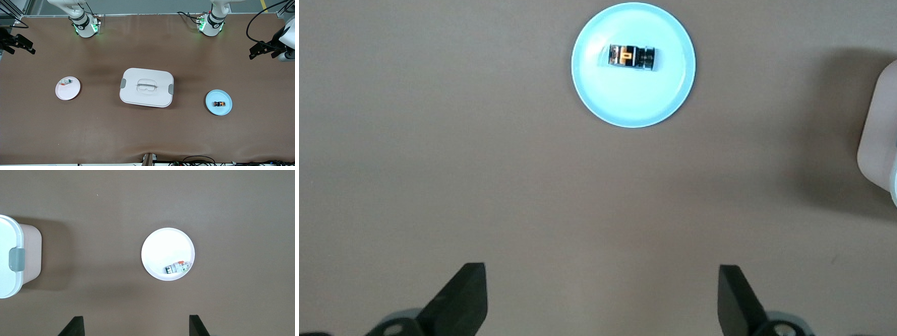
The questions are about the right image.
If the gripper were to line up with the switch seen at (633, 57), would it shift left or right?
Right
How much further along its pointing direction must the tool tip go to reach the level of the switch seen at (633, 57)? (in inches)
16.7 inches
